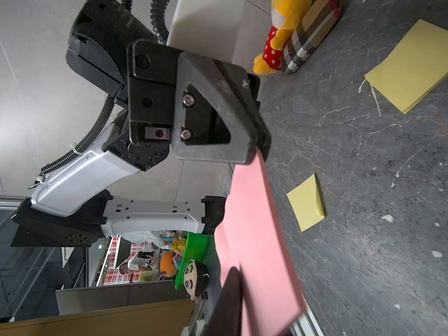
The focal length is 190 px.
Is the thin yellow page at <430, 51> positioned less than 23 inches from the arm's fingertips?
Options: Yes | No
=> Yes
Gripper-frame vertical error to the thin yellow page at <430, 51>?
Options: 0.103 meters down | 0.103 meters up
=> 0.103 meters up
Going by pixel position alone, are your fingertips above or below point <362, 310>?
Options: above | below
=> above
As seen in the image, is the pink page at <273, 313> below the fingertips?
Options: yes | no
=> yes
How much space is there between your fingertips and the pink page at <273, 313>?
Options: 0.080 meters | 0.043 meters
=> 0.043 meters
